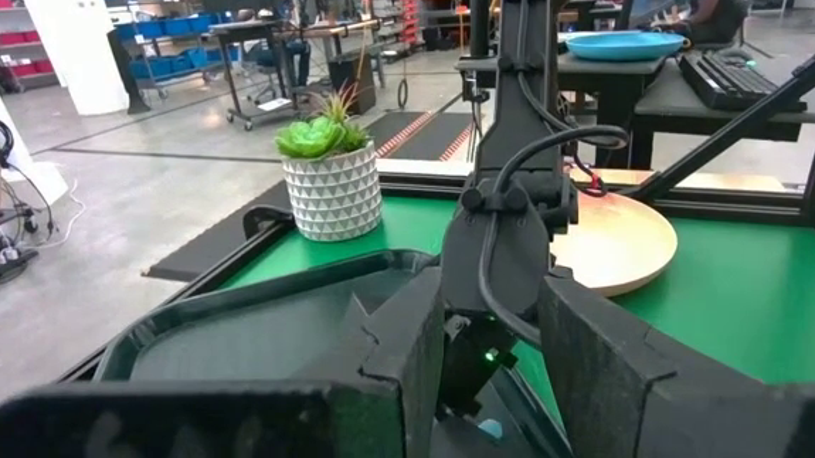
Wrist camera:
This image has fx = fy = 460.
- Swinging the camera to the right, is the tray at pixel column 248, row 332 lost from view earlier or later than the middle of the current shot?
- Earlier
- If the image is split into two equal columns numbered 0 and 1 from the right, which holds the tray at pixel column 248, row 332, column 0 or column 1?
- Column 1
